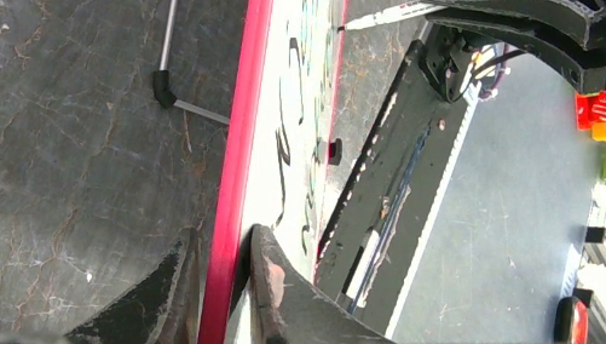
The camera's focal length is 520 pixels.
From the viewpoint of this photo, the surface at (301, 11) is 18.0 cm away.
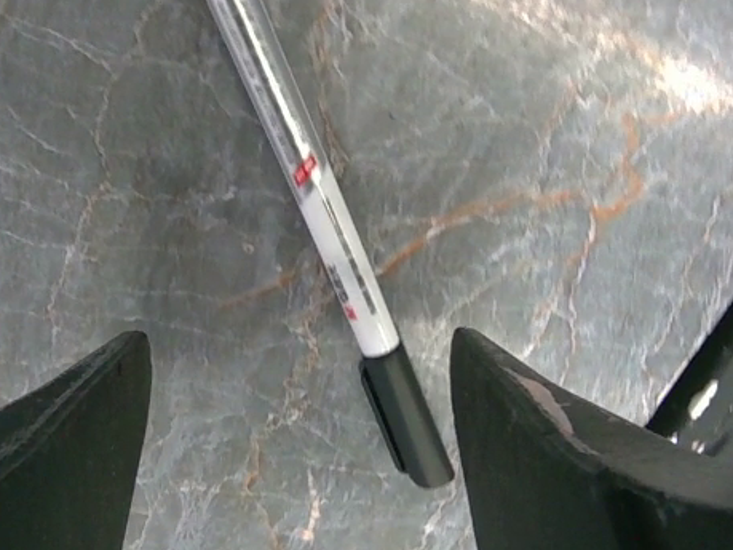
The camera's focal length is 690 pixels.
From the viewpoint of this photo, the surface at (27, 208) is 16.3 cm away.
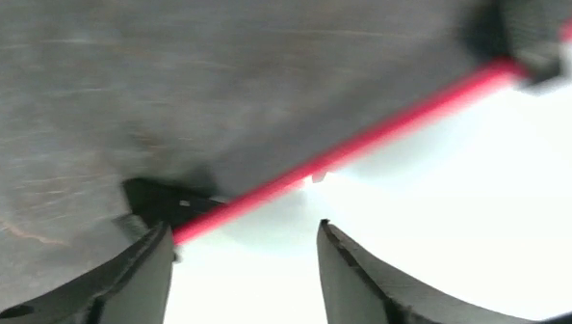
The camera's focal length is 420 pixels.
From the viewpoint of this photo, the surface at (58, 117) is 12.3 cm away.
